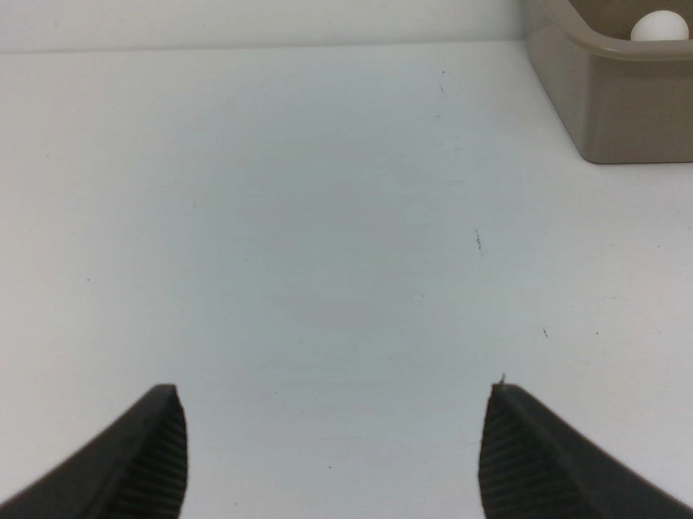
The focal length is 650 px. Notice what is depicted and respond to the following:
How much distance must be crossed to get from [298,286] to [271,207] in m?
0.07

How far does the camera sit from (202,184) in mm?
410

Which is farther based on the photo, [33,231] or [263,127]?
[263,127]

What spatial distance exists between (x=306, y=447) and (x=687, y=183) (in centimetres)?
29.5

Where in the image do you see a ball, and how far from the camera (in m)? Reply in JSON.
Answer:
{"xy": [658, 28], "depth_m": 0.500}

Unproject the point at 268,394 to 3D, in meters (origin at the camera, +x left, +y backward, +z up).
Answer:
(0.035, -0.289, -0.060)

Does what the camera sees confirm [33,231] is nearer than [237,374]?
No

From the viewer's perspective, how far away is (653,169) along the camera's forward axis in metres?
0.42

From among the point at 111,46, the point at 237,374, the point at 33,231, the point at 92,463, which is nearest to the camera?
the point at 92,463

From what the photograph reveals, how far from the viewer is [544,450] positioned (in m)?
0.09

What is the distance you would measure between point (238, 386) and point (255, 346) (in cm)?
2.4

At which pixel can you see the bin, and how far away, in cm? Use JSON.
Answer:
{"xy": [650, 108], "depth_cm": 38.4}

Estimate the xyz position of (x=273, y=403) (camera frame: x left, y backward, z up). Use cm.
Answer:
(3.2, -28.5, -6.3)

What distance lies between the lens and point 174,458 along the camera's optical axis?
106 mm

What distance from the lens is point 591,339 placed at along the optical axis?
0.32m

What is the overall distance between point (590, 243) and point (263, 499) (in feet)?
0.75

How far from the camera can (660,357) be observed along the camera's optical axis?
1.010ft

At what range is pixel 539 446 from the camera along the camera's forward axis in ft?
0.31

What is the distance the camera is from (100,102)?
488 millimetres
